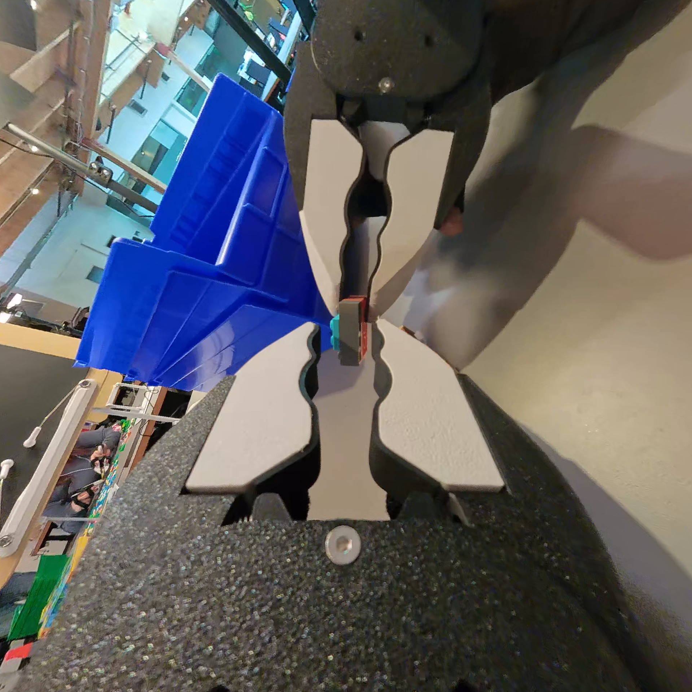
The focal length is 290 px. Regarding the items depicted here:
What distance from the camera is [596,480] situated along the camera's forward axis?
0.388ft

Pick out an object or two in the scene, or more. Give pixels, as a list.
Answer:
- blue plastic bin (209,262)

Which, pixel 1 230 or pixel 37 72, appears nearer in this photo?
pixel 37 72

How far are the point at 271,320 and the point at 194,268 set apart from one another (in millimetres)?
66

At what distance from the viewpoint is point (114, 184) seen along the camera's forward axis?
618mm

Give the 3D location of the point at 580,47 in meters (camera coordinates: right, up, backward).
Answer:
(0.158, 0.203, -0.198)

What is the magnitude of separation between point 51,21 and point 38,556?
682.8cm

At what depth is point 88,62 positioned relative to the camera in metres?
4.565

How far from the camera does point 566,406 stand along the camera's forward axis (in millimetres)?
135

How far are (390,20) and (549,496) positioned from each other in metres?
0.181

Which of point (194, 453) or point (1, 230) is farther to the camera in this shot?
point (1, 230)

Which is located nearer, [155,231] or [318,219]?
[318,219]

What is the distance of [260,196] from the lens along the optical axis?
22.9 cm

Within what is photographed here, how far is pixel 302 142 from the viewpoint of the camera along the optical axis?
5.44 inches

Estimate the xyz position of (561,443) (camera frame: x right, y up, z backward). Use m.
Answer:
(0.096, -0.043, -0.131)

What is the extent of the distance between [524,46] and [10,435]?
637mm

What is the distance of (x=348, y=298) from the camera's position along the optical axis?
0.491 ft

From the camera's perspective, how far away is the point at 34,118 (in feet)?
15.348
